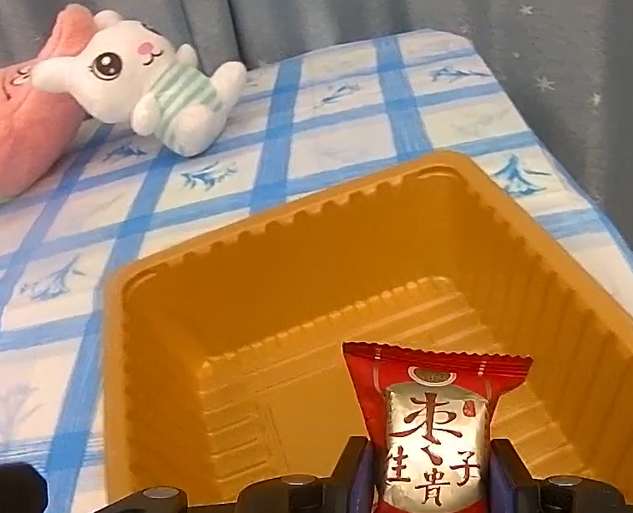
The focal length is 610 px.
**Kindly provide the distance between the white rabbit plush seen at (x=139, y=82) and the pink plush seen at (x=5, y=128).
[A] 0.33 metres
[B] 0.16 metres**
[B] 0.16 metres

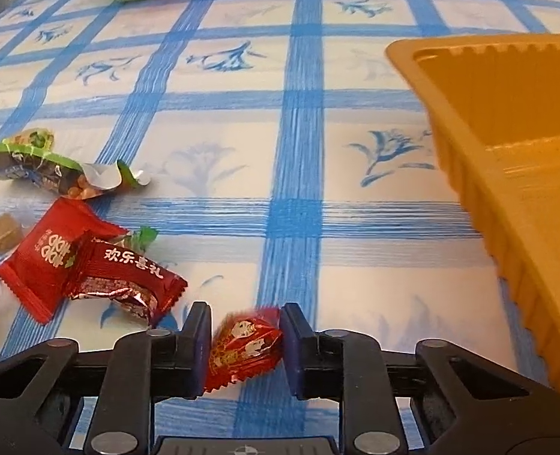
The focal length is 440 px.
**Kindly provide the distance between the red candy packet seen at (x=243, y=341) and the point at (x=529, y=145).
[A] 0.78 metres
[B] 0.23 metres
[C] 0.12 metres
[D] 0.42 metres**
[B] 0.23 metres

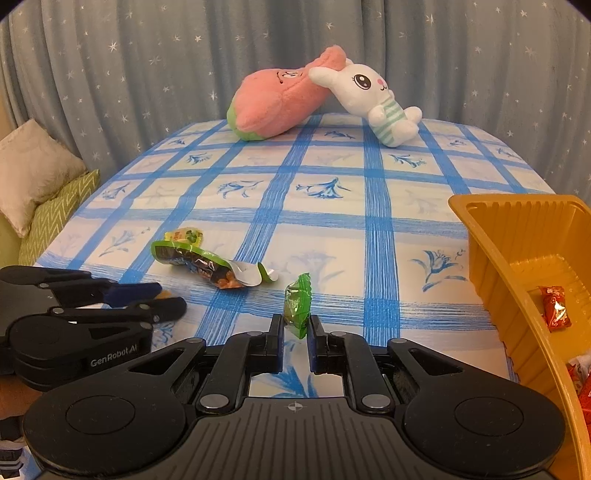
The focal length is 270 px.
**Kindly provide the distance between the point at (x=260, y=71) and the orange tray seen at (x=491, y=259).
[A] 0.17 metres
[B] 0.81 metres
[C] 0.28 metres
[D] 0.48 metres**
[D] 0.48 metres

